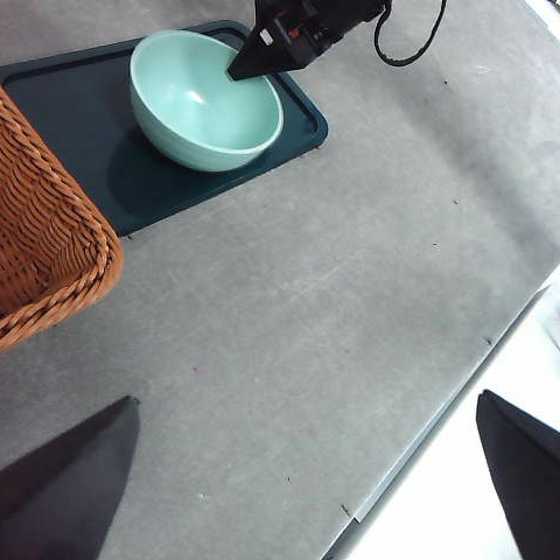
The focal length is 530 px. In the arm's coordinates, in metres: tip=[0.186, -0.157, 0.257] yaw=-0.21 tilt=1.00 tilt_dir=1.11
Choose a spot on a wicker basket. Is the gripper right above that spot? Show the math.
Wicker basket: pixel (46, 253)
Where the gripper would land: (164, 548)
Offset right in the picture ≈ -0.103 m
Offset up in the picture ≈ 0.158 m
Picture right, in the arm's axes = (cos(yaw), sin(yaw)) = (cos(-0.21), sin(-0.21)) = (0.978, -0.208)
Picture up, in the arm's axes = (-sin(yaw), cos(yaw)) = (0.208, 0.978)
Move = offset right × picture right + offset up × picture up = -0.103 × (0.978, -0.208) + 0.158 × (0.208, 0.978) = (-0.068, 0.176) m
Target = tip + move = (0.186, -0.157) + (-0.068, 0.176) = (0.118, 0.019) m
Distance to move = √((-0.068)² + 0.176²) = 0.189 m
Lined up (within 0.02 m)? 0.189 ≥ 0.02, so no
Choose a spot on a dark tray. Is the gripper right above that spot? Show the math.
Dark tray: pixel (74, 93)
Where the gripper would land: (164, 548)
Offset right in the picture ≈ -0.124 m
Offset up in the picture ≈ 0.319 m
Picture right, in the arm's axes = (cos(yaw), sin(yaw)) = (cos(-0.21), sin(-0.21)) = (0.978, -0.208)
Picture up, in the arm's axes = (-sin(yaw), cos(yaw)) = (0.208, 0.978)
Move = offset right × picture right + offset up × picture up = -0.124 × (0.978, -0.208) + 0.319 × (0.208, 0.978) = (-0.055, 0.338) m
Target = tip + move = (0.186, -0.157) + (-0.055, 0.338) = (0.131, 0.181) m
Distance to move = √((-0.055)² + 0.338²) = 0.342 m
Lined up (within 0.02 m)? 0.342 ≥ 0.02, so no
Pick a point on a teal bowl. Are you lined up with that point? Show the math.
Teal bowl: pixel (209, 121)
Where the gripper would land: (164, 548)
Offset right in the picture ≈ -0.016 m (measured in the arm's xy plane; from this camera angle, the point appears right of the landing spot)
Offset up in the picture ≈ 0.335 m
Picture right, in the arm's axes = (cos(yaw), sin(yaw)) = (cos(-0.21), sin(-0.21)) = (0.978, -0.208)
Picture up, in the arm's axes = (-sin(yaw), cos(yaw)) = (0.208, 0.978)
Move = offset right × picture right + offset up × picture up = -0.016 × (0.978, -0.208) + 0.335 × (0.208, 0.978) = (0.054, 0.331) m
Target = tip + move = (0.186, -0.157) + (0.054, 0.331) = (0.240, 0.174) m
Distance to move = √(0.054² + 0.331²) = 0.335 m
Lined up (within 0.02 m)? 0.335 ≥ 0.02, so no
